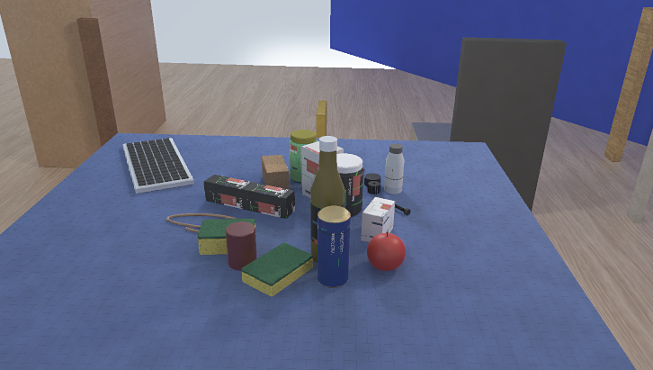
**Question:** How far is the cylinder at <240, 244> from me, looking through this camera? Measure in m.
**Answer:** I'd say 0.898 m.

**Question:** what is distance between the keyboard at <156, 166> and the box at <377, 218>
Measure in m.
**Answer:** ~0.610 m

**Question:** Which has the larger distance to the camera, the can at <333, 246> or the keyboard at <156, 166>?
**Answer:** I think the keyboard.

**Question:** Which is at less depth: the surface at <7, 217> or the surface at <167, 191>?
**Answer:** It's the surface at <167, 191>.

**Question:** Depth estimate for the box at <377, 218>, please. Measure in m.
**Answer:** It's about 0.980 m away.

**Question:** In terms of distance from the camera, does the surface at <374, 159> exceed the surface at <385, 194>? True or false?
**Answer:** true

